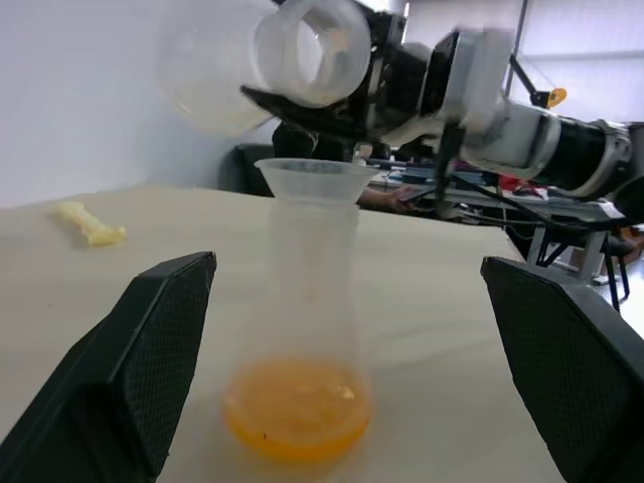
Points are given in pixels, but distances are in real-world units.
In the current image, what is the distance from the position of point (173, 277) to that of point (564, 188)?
1.143 feet

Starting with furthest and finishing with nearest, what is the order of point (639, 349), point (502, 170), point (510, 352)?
point (502, 170) → point (510, 352) → point (639, 349)

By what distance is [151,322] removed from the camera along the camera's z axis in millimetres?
65

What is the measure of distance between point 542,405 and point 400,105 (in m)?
0.195

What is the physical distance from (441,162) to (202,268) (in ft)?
0.735

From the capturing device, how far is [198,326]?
3.45 inches

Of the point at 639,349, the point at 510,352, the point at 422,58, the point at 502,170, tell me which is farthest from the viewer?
the point at 502,170

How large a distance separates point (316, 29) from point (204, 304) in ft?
0.593

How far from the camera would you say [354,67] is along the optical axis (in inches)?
8.53

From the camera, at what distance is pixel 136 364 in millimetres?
60

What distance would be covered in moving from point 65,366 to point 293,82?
0.643 ft

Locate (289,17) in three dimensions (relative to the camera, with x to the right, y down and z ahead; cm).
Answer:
(-1.7, -12.0, 20.9)

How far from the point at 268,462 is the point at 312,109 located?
19.4 centimetres

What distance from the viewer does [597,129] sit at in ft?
1.017

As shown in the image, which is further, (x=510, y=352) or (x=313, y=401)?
(x=313, y=401)

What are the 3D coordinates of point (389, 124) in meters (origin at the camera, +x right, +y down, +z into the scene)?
(0.042, -0.073, 0.244)

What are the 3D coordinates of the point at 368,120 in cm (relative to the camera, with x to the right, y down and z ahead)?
(2.9, -7.4, 23.9)

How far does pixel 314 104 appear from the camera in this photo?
0.755 feet

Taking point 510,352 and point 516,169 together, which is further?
point 516,169

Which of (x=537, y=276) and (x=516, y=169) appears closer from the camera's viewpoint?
(x=537, y=276)

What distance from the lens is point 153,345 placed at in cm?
6.5

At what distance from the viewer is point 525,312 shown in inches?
3.19

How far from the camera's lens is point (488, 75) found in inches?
9.17
